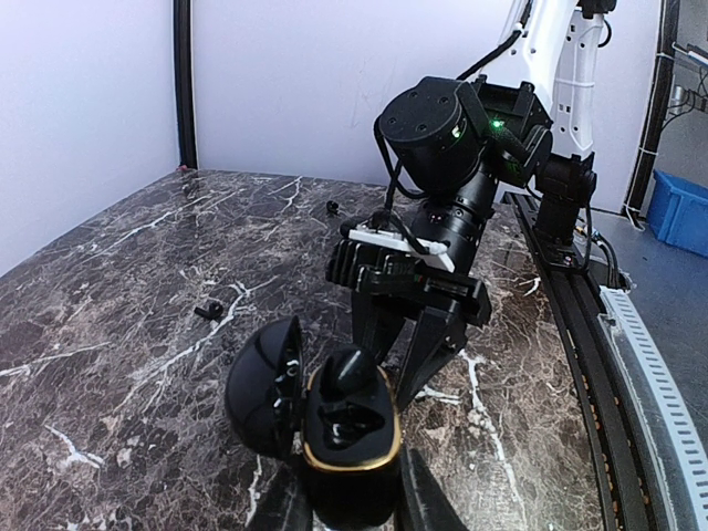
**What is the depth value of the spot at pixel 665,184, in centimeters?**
54.6

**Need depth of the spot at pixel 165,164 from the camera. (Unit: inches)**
30.7

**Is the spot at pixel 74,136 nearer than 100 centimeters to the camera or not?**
yes

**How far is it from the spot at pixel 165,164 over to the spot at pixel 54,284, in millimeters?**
478

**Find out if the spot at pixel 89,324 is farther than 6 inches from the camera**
yes

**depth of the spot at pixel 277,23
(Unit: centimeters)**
65.9

